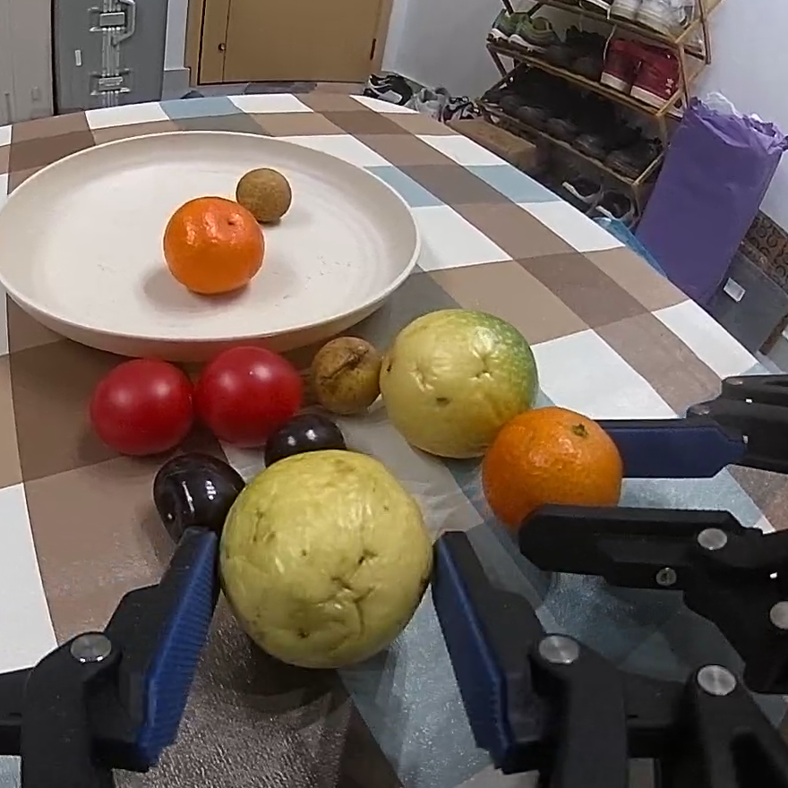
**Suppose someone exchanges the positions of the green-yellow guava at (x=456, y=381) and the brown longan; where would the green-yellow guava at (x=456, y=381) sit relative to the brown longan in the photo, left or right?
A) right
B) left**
B

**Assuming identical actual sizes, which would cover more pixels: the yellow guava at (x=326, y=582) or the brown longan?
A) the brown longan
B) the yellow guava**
B

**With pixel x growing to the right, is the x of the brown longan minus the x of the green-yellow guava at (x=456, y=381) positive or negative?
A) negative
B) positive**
A

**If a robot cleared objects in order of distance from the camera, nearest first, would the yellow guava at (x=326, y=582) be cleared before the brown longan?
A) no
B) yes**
B

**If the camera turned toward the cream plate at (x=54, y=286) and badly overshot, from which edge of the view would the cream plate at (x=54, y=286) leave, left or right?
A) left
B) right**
B

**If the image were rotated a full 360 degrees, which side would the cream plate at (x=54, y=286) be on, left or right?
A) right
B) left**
B

